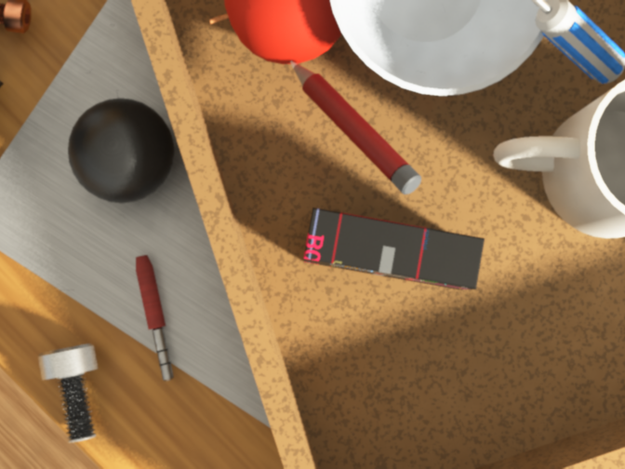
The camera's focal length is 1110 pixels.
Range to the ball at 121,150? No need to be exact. 577 millimetres.
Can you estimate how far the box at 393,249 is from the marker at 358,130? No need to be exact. 63 millimetres.
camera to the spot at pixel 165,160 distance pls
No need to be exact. 593 millimetres.
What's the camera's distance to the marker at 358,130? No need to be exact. 565 millimetres.
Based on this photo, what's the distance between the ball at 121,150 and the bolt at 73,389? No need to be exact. 135 millimetres.
